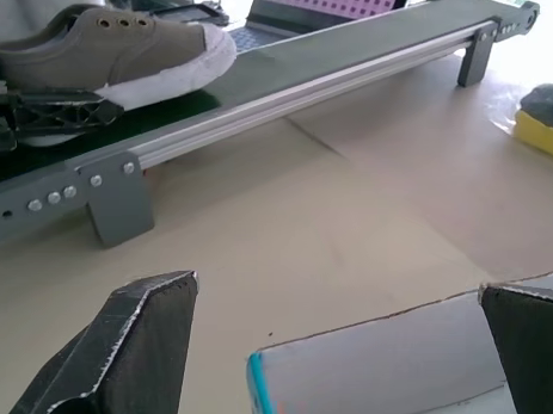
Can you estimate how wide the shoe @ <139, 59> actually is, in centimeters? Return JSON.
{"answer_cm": 5.6}
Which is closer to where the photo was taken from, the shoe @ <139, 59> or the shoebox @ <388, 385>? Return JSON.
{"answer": "shoebox"}
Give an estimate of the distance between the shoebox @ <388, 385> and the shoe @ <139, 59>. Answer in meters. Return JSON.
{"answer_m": 0.270}
